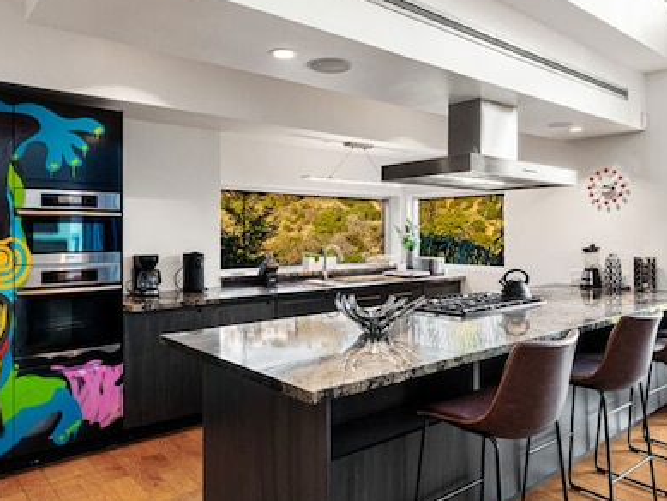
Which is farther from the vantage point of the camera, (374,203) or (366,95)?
(374,203)

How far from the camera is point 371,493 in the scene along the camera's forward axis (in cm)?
215

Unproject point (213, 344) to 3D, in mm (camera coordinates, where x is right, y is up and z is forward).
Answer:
(-507, -402, 2419)

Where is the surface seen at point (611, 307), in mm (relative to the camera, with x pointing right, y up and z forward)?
(1758, -363, 3366)

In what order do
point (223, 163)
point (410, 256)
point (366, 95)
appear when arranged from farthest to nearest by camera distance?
point (410, 256)
point (223, 163)
point (366, 95)

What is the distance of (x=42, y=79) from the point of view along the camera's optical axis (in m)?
3.32

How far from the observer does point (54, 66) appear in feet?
11.0

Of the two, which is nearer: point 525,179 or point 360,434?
point 360,434

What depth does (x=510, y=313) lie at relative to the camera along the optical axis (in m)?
3.20

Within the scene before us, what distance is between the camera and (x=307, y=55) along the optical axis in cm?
269

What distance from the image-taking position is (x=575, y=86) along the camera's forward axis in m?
3.65

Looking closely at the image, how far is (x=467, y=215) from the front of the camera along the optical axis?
6479 millimetres

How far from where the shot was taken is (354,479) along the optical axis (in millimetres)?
2091

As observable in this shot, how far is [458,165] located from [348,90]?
0.80 meters

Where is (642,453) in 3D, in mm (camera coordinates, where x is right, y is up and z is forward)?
(1998, -1314, 3416)

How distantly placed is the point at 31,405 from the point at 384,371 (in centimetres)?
249

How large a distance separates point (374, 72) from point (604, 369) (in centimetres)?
187

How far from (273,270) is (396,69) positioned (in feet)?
8.95

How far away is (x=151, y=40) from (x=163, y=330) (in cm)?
203

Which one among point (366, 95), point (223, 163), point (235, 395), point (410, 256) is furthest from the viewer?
point (410, 256)

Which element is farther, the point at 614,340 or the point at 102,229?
the point at 102,229

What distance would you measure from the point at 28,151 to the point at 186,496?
2142 millimetres

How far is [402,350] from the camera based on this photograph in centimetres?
221
